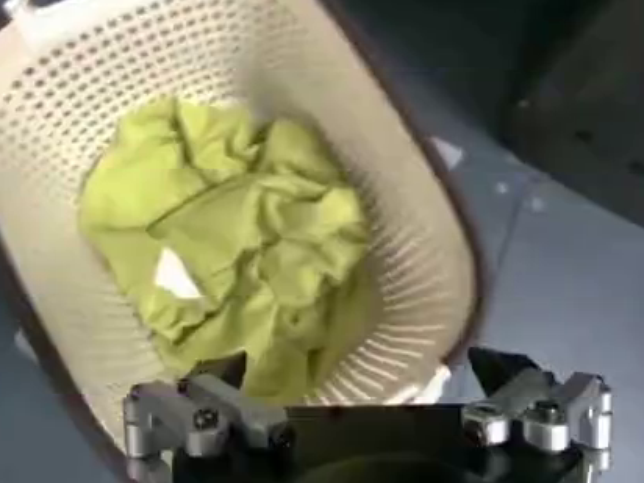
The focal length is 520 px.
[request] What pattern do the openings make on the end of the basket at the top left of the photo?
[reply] Rows of small holes
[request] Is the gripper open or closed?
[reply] The gripper is open, with its two fingers spread wide apart.
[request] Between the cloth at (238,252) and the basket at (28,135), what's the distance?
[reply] 8.3 inches
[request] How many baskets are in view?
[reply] One basket
